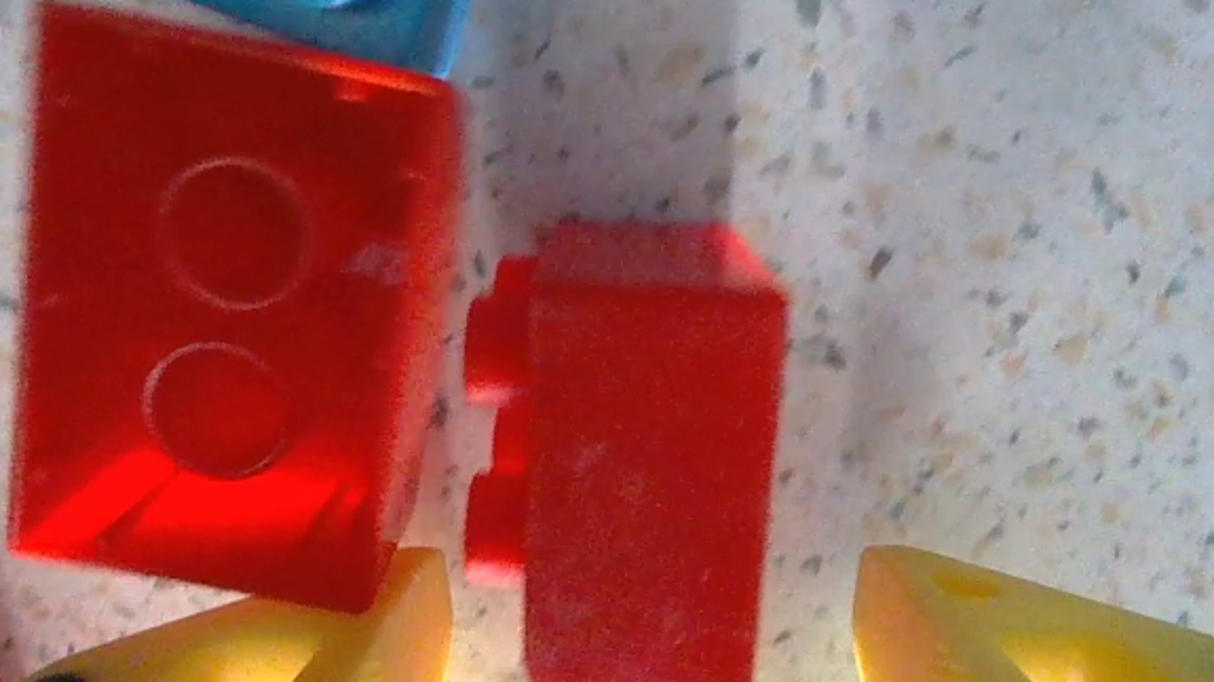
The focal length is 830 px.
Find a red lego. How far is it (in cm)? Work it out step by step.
Pixel: (243, 199)
Opposite edges: (190, 578), (256, 40)
Size in the image = √((256 − 190)² + (578 − 40)²) = 542 px
Real size ≈ 4.6 cm
Distance from the camera = focal length × real size ÷ size in the image = 830 × 4.6 ÷ 542 = 7.0 cm
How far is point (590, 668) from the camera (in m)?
0.068
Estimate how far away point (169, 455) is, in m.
0.068
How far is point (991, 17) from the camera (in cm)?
8.7
